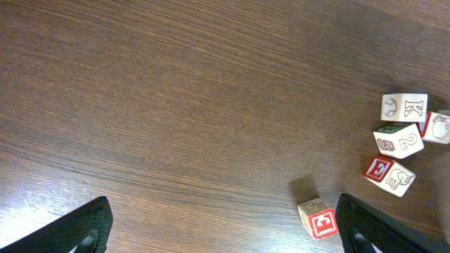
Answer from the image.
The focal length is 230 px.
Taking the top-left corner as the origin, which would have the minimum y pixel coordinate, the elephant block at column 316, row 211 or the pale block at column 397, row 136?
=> The pale block.
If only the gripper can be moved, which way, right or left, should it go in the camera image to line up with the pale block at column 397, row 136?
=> Right.
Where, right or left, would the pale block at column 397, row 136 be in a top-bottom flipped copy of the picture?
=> Right.
